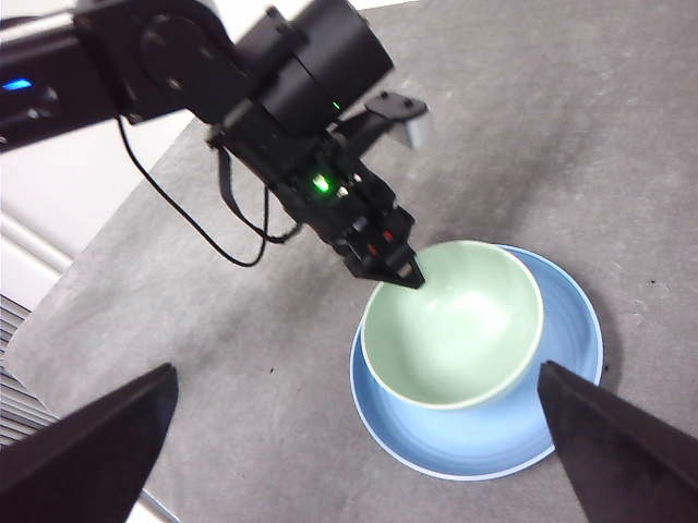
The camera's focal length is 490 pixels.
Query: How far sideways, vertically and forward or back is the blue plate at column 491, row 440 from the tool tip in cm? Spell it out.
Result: ten centimetres to the right, eighteen centimetres down and eighteen centimetres forward
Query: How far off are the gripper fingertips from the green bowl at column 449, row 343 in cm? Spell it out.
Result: twenty-eight centimetres
